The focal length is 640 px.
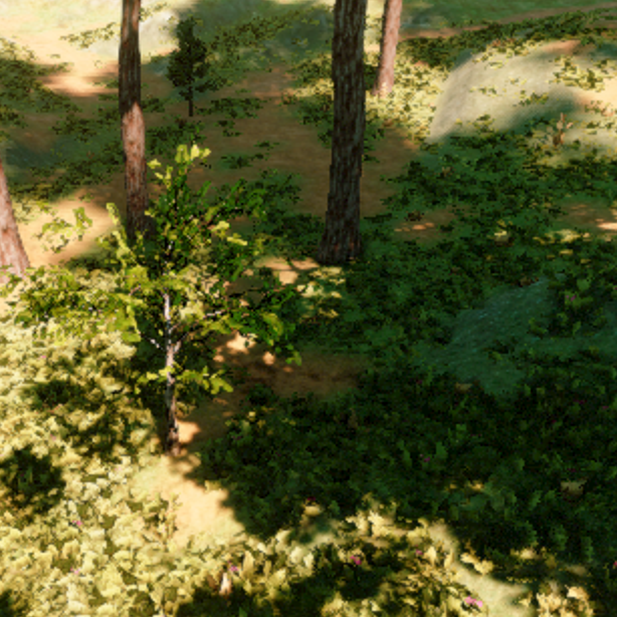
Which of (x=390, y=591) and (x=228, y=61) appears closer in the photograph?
(x=390, y=591)

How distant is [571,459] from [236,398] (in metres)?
6.08

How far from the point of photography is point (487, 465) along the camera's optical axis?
31.2 feet

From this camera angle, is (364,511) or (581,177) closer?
(364,511)

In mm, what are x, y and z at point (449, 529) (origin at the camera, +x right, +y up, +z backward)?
(1827, -3003, -8770)

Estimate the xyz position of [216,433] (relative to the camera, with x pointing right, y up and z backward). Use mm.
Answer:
(-1788, -2388, -11858)

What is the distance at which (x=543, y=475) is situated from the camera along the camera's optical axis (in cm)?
899

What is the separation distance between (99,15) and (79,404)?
1251 inches

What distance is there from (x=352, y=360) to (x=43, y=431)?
6.50 m

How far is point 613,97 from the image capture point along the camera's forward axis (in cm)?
2277

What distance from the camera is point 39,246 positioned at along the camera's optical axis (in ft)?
57.9

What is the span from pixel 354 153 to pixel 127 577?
11.0 meters

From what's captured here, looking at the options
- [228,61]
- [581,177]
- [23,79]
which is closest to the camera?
[581,177]

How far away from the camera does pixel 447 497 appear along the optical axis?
29.8 feet

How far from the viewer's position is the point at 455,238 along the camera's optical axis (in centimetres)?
1751

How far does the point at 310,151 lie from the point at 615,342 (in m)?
15.2

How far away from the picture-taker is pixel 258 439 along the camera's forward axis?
1120 cm

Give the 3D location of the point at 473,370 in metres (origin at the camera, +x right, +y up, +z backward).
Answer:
(2.93, -1.23, -12.47)

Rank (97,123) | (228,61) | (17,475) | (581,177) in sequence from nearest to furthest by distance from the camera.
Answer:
(17,475)
(581,177)
(97,123)
(228,61)

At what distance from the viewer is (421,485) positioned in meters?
9.37

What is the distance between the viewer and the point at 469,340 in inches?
525

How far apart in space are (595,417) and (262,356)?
6.41m

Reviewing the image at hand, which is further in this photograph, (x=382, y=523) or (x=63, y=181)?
(x=63, y=181)
